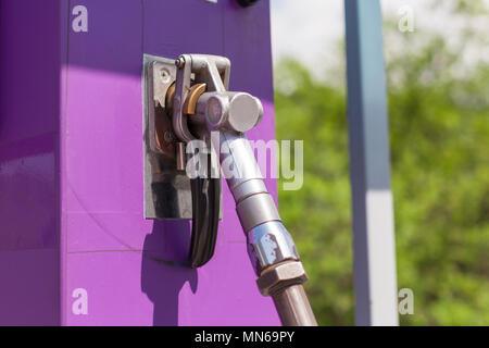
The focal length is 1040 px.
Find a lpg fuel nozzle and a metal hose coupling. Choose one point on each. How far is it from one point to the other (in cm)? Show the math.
Lpg fuel nozzle: pixel (240, 176), depth ~ 96.0 cm
Metal hose coupling: pixel (264, 233), depth ~ 93.6 cm
Difference in the image plane ~ 5.5 cm
Depth difference = 96.0 - 93.6 = 2.4 cm
Total distance = sqrt(difference in the image plane**2 + depth difference**2) = sqrt(5.5**2 + 2.4**2) = 6.0 cm
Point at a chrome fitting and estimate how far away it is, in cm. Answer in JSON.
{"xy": [270, 246], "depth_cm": 93.0}
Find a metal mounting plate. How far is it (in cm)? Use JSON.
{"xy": [162, 148], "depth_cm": 103.6}
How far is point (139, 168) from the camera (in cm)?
102.4
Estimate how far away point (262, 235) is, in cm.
93.6
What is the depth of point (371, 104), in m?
1.245
